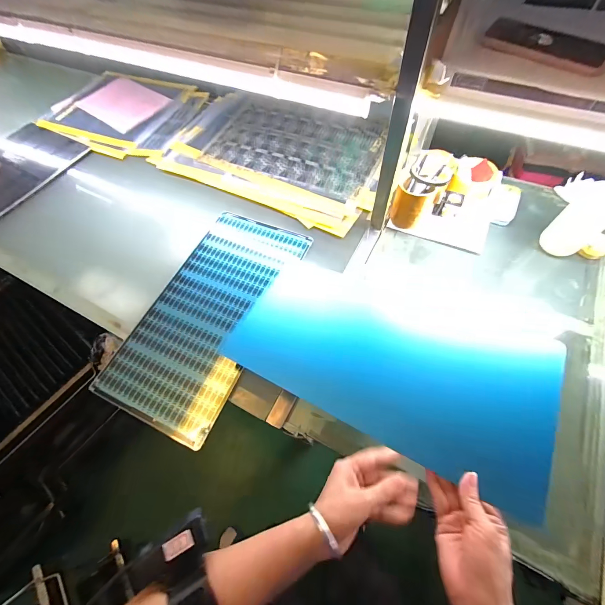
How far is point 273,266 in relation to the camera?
66.3cm

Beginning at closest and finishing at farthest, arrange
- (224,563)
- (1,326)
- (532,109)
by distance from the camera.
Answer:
(224,563), (532,109), (1,326)

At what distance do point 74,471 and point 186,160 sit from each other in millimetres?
1164

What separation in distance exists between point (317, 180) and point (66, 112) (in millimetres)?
1032

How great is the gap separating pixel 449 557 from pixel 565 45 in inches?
27.08

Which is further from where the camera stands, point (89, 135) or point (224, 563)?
point (89, 135)

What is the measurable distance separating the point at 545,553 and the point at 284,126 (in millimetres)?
1114

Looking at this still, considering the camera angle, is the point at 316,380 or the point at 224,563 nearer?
the point at 224,563

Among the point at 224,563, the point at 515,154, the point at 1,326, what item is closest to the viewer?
the point at 224,563

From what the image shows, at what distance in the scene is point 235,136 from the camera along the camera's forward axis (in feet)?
2.946

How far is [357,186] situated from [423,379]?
0.500 meters

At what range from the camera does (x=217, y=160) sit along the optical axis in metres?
0.844

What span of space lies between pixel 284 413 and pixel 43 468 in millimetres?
1020

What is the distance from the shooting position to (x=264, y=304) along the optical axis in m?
0.620

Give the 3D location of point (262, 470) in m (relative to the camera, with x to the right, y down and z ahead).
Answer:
(-0.169, 0.704, 1.217)

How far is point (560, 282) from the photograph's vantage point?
62.2 centimetres

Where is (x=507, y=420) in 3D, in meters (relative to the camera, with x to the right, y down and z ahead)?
(0.295, 0.169, 0.418)

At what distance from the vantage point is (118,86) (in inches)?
42.93

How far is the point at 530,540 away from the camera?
1.400 feet

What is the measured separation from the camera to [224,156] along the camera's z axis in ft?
2.792

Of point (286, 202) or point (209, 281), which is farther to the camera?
point (286, 202)

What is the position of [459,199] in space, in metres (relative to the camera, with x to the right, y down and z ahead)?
(0.362, -0.238, 0.669)

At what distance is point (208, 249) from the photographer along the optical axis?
0.701 metres
